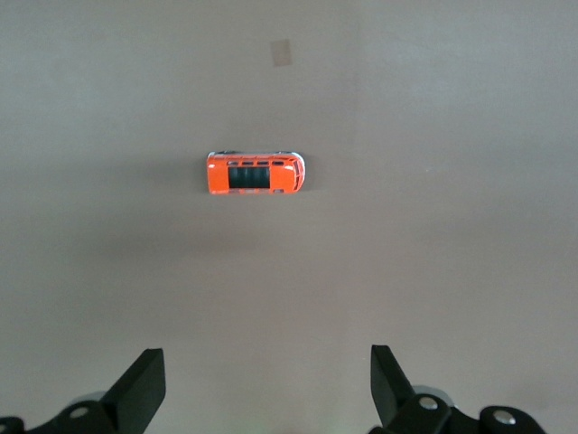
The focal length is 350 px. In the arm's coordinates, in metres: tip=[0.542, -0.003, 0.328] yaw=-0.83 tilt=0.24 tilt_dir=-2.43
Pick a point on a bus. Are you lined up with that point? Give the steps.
Bus: pixel (256, 174)
Where the gripper would land: (285, 188)
Gap right in the picture ≈ -0.034 m
Gap up in the picture ≈ 0.031 m
Picture right, in the arm's axes = (cos(yaw), sin(yaw)) = (cos(-0.83), sin(-0.83)) = (0.675, -0.738)
Picture up, in the arm's axes = (-sin(yaw), cos(yaw)) = (0.738, 0.675)
Move = gap right × picture right + gap up × picture up = -0.034 × (0.675, -0.738) + 0.031 × (0.738, 0.675) = (0.000, 0.046) m
Goal = tip + move = (0.542, -0.003) + (0.000, 0.046) = (0.542, 0.043) m
Length of the move = √(0.000² + 0.046²) = 0.046 m
Lined up (within 0.02 m)? 0.046 ≥ 0.02, so no
